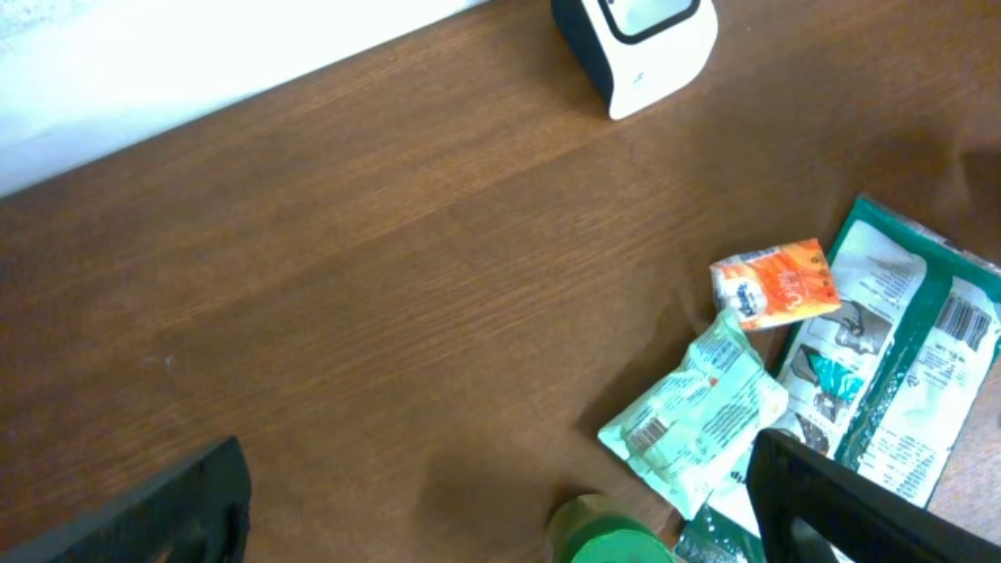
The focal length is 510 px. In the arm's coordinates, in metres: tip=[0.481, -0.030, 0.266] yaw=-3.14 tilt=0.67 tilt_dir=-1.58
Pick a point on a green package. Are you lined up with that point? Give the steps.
Green package: pixel (682, 432)
Going straight down, the gripper lands at: (497, 412)
Error right in the picture ≈ 0.125 m
Error up in the picture ≈ -0.011 m
Picture right, in the arm's axes = (cos(yaw), sin(yaw)) = (cos(-3.14), sin(-3.14)) = (-1.000, -0.002)
Picture up, in the arm's axes = (-sin(yaw), cos(yaw)) = (0.002, -1.000)
Move = error right × picture right + error up × picture up = 0.125 × (-1.000, -0.002) + (-0.011) × (0.002, -1.000) = (-0.125, 0.011) m
Target = tip + move = (0.481, -0.030) + (-0.125, 0.011) = (0.356, -0.019) m
Length of the move = √((-0.125)² + 0.011²) = 0.125 m
Lined up (within 0.02 m)? 0.125 ≥ 0.02, so no
